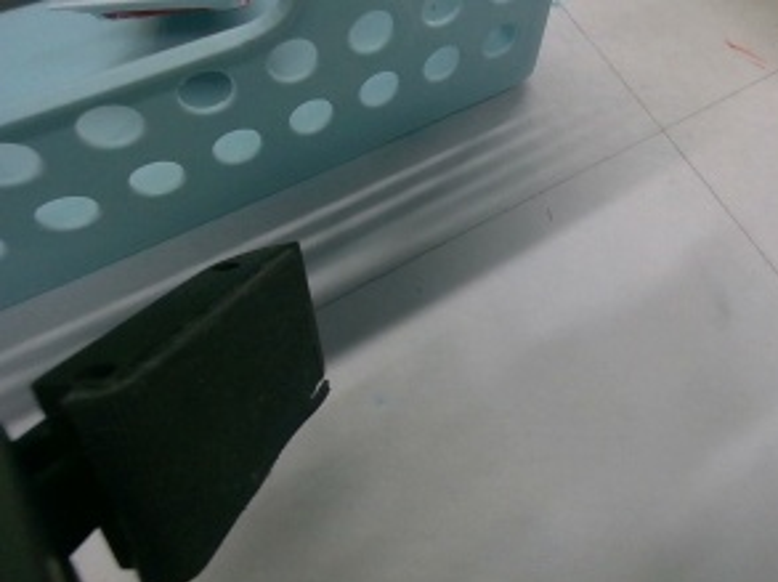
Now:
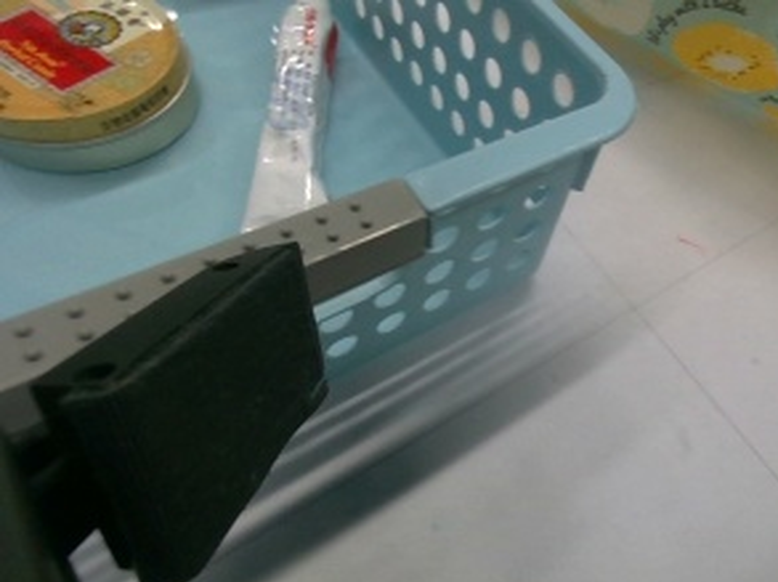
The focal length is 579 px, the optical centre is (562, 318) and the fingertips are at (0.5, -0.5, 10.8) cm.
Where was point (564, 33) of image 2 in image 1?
out of view
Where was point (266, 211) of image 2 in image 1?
out of view
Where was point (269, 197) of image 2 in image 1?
out of view
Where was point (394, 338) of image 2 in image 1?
[326, 148]
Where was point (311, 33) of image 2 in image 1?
out of view
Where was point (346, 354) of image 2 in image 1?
[252, 160]
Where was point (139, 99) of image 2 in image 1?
out of view
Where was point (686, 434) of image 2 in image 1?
[724, 294]
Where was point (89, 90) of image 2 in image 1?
out of view
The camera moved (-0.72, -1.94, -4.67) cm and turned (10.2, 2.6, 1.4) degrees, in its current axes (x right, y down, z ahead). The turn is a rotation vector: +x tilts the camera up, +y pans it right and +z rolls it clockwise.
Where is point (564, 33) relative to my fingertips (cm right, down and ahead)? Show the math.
In image 1: out of view, so can't triangulate
Depth ≈ 14.7 cm
Right of the camera = (x − centre x) × depth ÷ focal length = (564 − 562) × 14.7 ÷ 579 = 0.1 cm
Down from the camera = (y − centre y) × depth ÷ focal length = (33 − 318) × 14.7 ÷ 579 = -7.2 cm
From the fingertips = (right, down, depth) − fingertips = (0.1, -7.2, 14.7) − (0.5, -0.5, 10.8) = (-0.4, -6.7, 3.9) cm
Between the fingers? no
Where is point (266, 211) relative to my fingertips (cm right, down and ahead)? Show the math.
In image 1: out of view, so can't triangulate
Depth ≈ 17.8 cm
Right of the camera = (x − centre x) × depth ÷ focal length = (266 − 562) × 17.8 ÷ 579 = -9.1 cm
Down from the camera = (y − centre y) × depth ÷ focal length = (211 − 318) × 17.8 ÷ 579 = -3.3 cm
From the fingertips = (right, down, depth) − fingertips = (-9.1, -3.3, 17.8) − (0.5, -0.5, 10.8) = (-9.6, -2.8, 7.0) cm
Between the fingers? no
